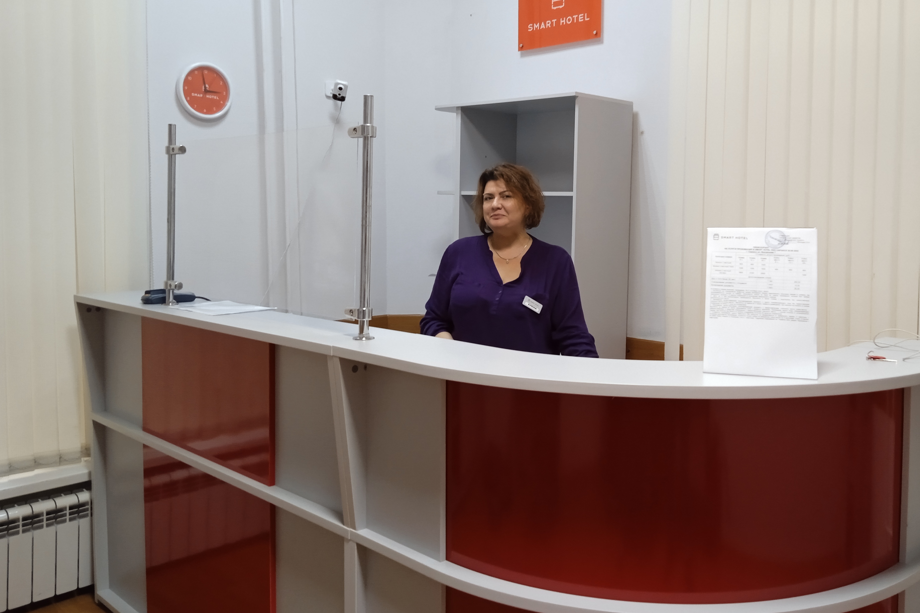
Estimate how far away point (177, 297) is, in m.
2.760
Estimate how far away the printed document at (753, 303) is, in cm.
165.9
